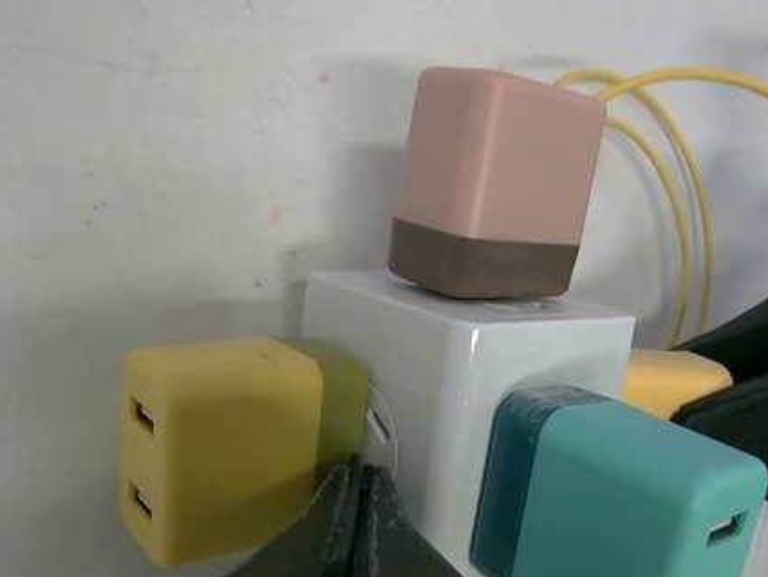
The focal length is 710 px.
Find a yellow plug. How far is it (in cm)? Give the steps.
Location: (239, 425)
Opposite edges: (123, 452), (353, 452)
Size in pixels = 353 − 123 = 230 px
True size ≈ 4.6 cm
Depth = focal length × true size ÷ size in pixels = 710 × 4.6 ÷ 230 = 14.2 cm
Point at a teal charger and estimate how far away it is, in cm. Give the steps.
Location: (620, 516)
Opposite edges: (485, 480), (745, 558)
Size in pixels = √((745 − 485)² + (558 − 480)²) = 271 px
True size ≈ 5.0 cm
Depth = focal length × true size ÷ size in pixels = 710 × 5.0 ÷ 271 = 13.1 cm
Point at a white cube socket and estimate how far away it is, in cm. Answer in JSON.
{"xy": [443, 359], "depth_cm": 13.7}
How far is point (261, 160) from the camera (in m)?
0.180
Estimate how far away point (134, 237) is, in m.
0.160
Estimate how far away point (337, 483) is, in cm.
12.8
